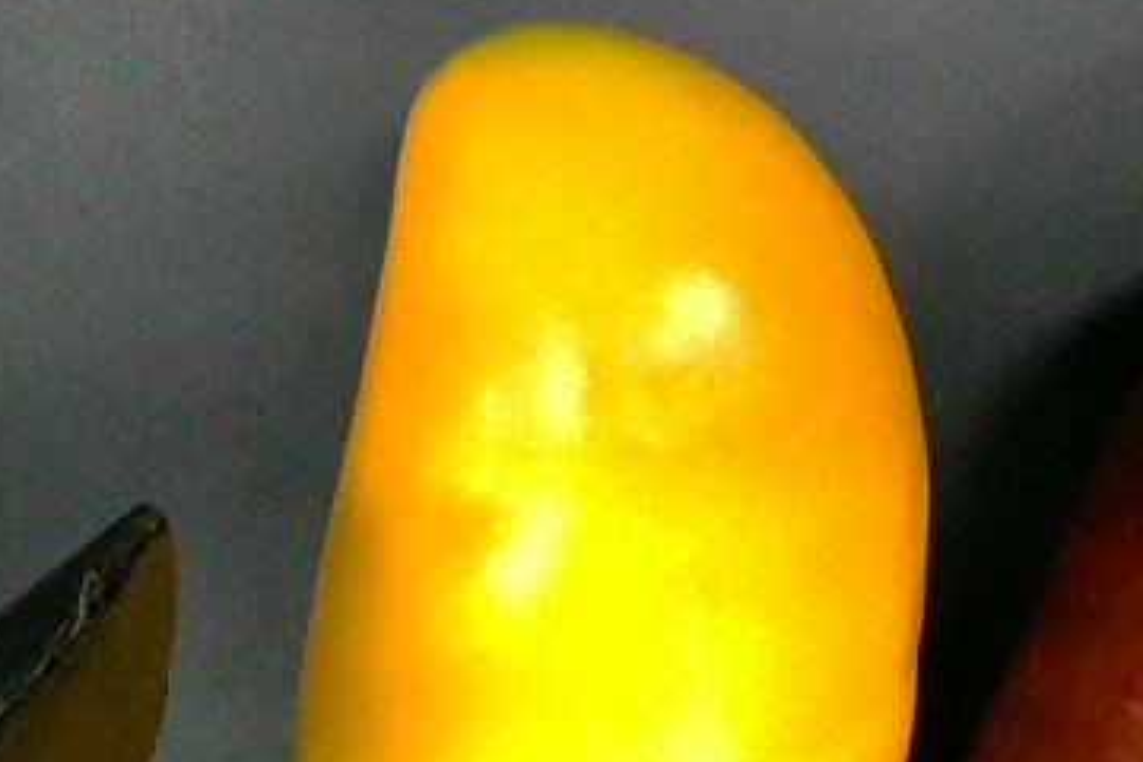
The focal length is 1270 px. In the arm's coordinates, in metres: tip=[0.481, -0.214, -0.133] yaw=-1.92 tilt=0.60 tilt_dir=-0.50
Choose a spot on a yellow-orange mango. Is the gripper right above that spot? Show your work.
Yellow-orange mango: at (608, 550)
Spot straight below the gripper: (677, 553)
Offset right in the picture ≈ -0.005 m
Offset up in the picture ≈ 0.000 m
Picture right, in the arm's axes = (cos(yaw), sin(yaw)) = (cos(-1.92), sin(-1.92)) = (-0.342, -0.940)
Picture up, in the arm's axes = (-sin(yaw), cos(yaw)) = (0.940, -0.342)
Move = offset right × picture right + offset up × picture up = -0.005 × (-0.342, -0.940) + 0.000 × (0.940, -0.342) = (0.002, 0.005) m
Target = tip + move = (0.481, -0.214) + (0.002, 0.005) = (0.483, -0.209) m
Distance to move = √(0.002² + 0.005²) = 0.005 m
Lined up (within 0.02 m)? 0.005 < 0.02, so yes
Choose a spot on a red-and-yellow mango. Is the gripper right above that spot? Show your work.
Red-and-yellow mango: at (1128, 709)
Spot straight below the gripper: (677, 553)
Offset right in the picture ≈ 0.049 m
Offset up in the picture ≈ -0.018 m
Picture right, in the arm's axes = (cos(yaw), sin(yaw)) = (cos(-1.92), sin(-1.92)) = (-0.342, -0.940)
Picture up, in the arm's axes = (-sin(yaw), cos(yaw)) = (0.940, -0.342)
Move = offset right × picture right + offset up × picture up = 0.049 × (-0.342, -0.940) + (-0.018) × (0.940, -0.342) = (-0.034, -0.040) m
Target = tip + move = (0.481, -0.214) + (-0.034, -0.040) = (0.447, -0.254) m
Distance to move = √((-0.034)² + (-0.040)²) = 0.052 m
Lined up (within 0.02 m)? 0.052 ≥ 0.02, so no
